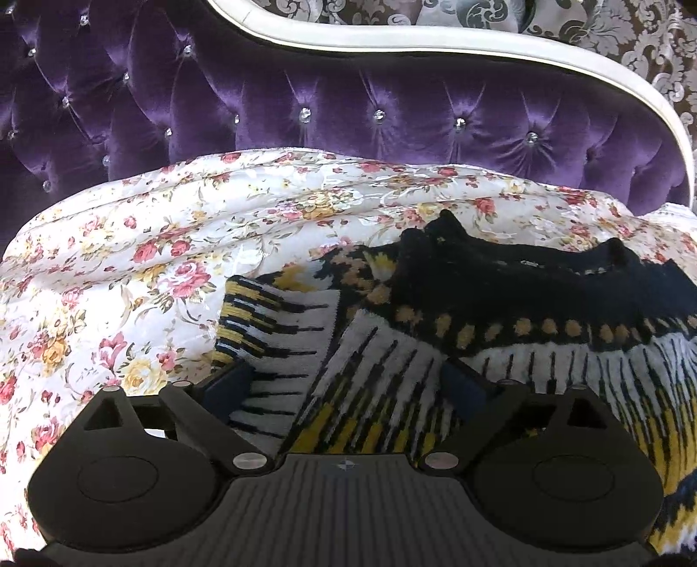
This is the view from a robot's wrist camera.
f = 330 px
[INFO] farther target (the knitted sweater near (x=458, y=314), the purple tufted headboard near (x=349, y=114)): the purple tufted headboard
[INFO] farther target (the spot at pixel (x=153, y=161), the spot at pixel (x=573, y=238)): the spot at pixel (x=153, y=161)
[INFO] farther target (the spot at pixel (x=559, y=152), the spot at pixel (x=530, y=481)): the spot at pixel (x=559, y=152)
[INFO] farther target (the spot at pixel (x=284, y=232), the spot at pixel (x=424, y=182)): the spot at pixel (x=424, y=182)
[INFO] the spot at pixel (x=482, y=162) depth estimate: 13.5 in
[INFO] Euclidean the spot at pixel (x=424, y=182)–the purple tufted headboard near (x=349, y=114): 5.8 in
